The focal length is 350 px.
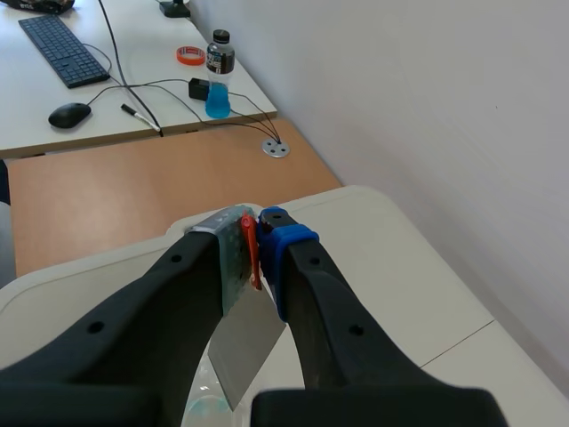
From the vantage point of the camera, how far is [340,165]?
88.4 cm

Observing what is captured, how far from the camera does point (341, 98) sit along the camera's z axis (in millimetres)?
810

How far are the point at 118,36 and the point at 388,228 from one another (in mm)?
1121

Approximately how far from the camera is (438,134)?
61.5 cm

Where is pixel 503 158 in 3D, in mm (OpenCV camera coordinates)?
(328, -81, 528)

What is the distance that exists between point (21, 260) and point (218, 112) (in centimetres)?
57.5

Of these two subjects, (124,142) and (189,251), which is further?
(124,142)

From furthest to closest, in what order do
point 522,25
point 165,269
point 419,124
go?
point 419,124 → point 522,25 → point 165,269

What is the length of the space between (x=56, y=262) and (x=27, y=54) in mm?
728

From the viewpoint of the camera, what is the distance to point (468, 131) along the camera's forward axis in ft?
1.848

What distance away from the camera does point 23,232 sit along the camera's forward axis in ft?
2.095

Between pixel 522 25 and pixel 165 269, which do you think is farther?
pixel 522 25

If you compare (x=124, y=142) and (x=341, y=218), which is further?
(x=124, y=142)

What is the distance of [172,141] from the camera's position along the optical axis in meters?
0.875

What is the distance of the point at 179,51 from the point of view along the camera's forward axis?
1131 mm

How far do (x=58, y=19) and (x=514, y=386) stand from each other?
1.471 m

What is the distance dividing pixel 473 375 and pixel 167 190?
0.652 metres

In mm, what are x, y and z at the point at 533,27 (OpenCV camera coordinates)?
(318, -240, 447)

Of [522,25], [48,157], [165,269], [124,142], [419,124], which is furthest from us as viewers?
[124,142]

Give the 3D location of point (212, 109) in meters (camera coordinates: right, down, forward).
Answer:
(-0.211, -0.280, 0.957)

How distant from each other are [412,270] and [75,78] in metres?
0.977

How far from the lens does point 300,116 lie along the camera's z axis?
978 millimetres

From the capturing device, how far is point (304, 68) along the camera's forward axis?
0.898 meters
